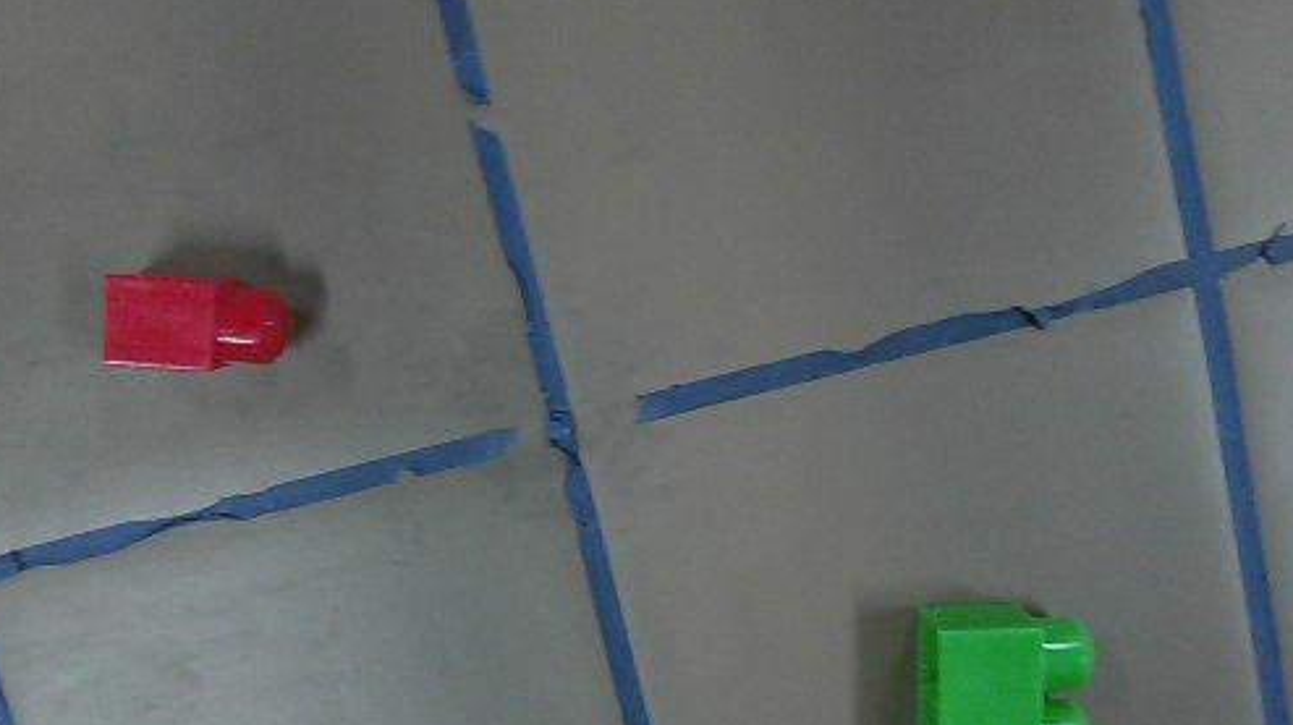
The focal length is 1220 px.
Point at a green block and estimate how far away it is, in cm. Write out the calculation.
Location: (995, 660)
Endpoints: (920, 700), (1066, 700)
Size in the image = 1066 - 920 = 146 px
True size ≈ 5.6 cm
Depth = focal length · true size / size in the image = 1220 · 5.6 / 146 = 46.8 cm
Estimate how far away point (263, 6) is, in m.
0.425
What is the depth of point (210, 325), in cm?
41.2
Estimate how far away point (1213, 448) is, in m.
0.451
